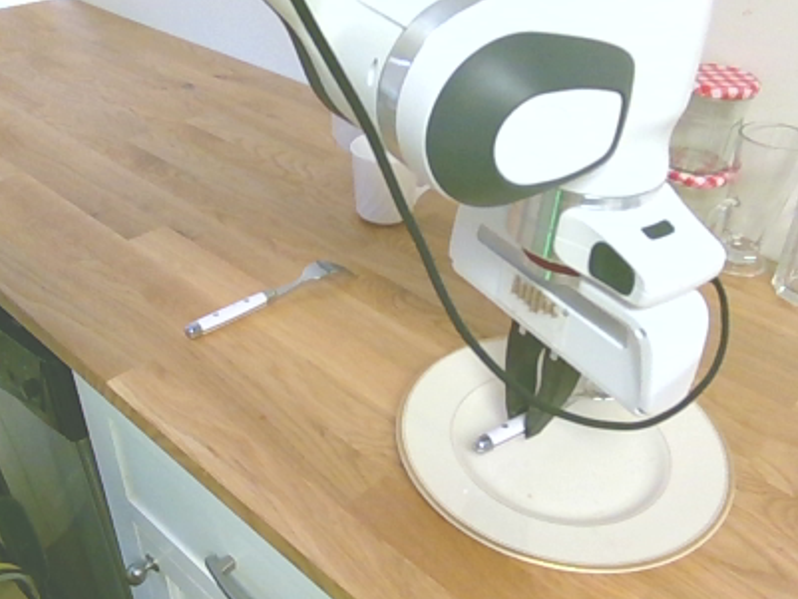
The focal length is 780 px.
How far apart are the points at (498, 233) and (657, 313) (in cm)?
13.9
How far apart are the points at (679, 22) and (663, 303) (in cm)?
14.3
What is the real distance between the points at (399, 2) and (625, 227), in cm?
16.9
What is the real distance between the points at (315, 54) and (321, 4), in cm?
2.7
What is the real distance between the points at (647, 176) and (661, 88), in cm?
5.0
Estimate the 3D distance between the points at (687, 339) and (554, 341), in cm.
9.5
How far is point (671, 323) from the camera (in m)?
0.428
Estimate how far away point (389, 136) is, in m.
0.396
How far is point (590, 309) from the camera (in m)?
0.479
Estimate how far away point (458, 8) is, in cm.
36.0
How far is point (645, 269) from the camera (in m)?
0.415
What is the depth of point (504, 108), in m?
0.342
